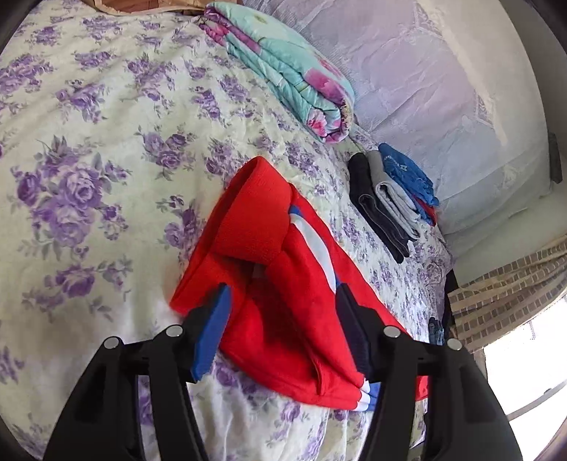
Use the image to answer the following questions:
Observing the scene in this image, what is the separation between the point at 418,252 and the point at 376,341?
966 millimetres

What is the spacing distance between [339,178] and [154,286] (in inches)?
16.88

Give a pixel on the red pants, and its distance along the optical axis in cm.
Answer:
(279, 284), 13.5 cm

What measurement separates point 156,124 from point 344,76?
29.41 inches

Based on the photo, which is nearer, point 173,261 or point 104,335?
point 104,335

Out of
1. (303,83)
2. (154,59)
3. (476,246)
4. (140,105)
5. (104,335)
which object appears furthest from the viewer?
(476,246)

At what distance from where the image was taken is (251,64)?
0.370 meters

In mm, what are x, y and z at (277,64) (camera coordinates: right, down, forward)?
(-12, -343, 371)

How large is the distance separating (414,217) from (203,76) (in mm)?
567

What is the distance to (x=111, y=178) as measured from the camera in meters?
0.107

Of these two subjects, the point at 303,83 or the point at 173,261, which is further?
the point at 303,83

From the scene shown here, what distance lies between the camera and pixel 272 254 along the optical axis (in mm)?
135

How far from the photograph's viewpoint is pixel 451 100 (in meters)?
0.594

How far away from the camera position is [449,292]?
0.905 m

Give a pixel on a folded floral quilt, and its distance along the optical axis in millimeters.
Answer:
(286,72), 382 millimeters

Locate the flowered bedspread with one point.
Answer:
(85,156)

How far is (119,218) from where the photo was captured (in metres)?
0.103

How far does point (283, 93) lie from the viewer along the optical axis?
406 mm

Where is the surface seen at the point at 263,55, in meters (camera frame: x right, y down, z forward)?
(-0.042, -0.363, 0.361)

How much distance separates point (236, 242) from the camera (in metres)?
0.130
